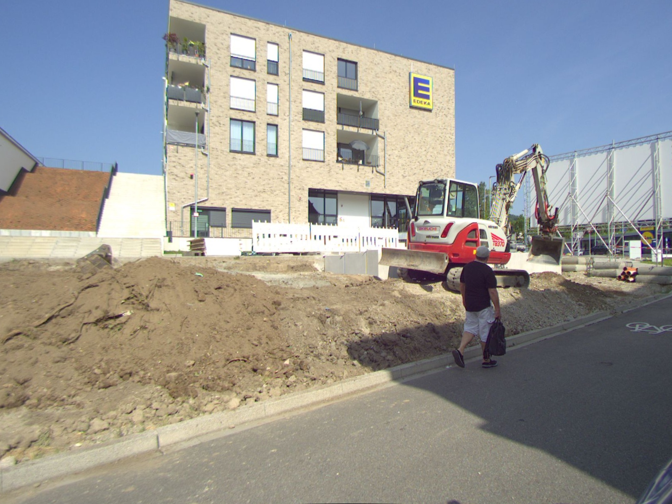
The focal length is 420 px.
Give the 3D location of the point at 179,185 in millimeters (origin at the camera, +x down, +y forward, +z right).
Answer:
(-4461, 29368, -10854)

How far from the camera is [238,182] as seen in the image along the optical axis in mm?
30981

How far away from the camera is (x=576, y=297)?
1038 centimetres

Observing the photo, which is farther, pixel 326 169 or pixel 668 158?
pixel 326 169

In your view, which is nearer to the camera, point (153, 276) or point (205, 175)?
point (153, 276)

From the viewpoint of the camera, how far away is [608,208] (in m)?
17.6

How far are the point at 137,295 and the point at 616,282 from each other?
1701cm

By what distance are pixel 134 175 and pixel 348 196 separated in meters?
19.8

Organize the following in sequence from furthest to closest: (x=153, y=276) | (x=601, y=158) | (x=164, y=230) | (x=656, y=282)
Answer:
(x=164, y=230), (x=601, y=158), (x=656, y=282), (x=153, y=276)

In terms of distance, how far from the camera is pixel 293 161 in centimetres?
3273

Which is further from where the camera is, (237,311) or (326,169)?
(326,169)

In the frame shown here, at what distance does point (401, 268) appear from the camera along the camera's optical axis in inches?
411

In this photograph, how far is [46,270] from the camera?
850 centimetres

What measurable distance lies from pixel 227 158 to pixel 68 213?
36.3 feet

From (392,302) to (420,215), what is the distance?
13.0ft

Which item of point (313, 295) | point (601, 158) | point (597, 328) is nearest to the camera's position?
point (313, 295)

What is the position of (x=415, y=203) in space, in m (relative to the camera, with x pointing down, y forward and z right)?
(-1.19, 10.69, 2.05)

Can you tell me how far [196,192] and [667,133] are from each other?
87.9 feet

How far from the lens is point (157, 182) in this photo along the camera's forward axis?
36.4 meters

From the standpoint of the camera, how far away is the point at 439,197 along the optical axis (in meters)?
10.2

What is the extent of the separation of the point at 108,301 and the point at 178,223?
25.5 metres

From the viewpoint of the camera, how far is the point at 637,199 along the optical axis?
16.7 m

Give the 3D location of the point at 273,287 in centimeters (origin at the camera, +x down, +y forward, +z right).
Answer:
(59, 743, -110)
